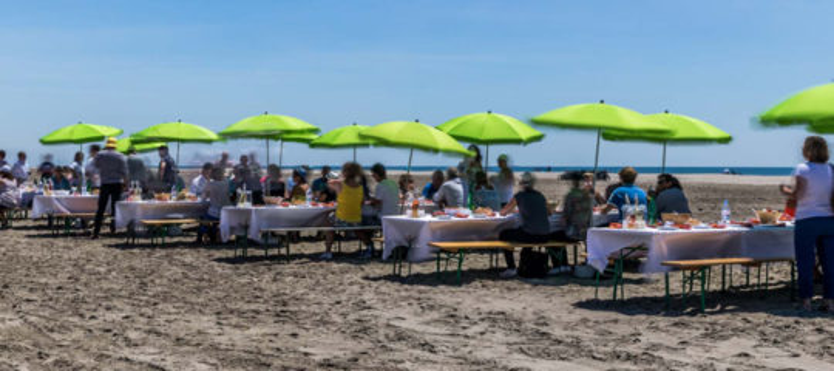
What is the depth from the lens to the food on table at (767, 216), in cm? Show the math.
Edge pixels: (756, 214), (781, 214)
True size parallel to the image plane ≈ 24.9 cm
Size in pixels = 781 - 756 = 25 px
Focal length ≈ 870 px
Depth = focal length · true size / size in pixels = 870 · 24.9 / 25 = 866.5 cm
